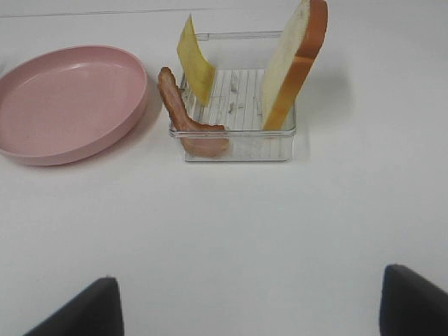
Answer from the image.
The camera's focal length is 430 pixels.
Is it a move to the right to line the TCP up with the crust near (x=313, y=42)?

yes

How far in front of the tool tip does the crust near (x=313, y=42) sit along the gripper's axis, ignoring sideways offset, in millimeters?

Estimated 329 mm.

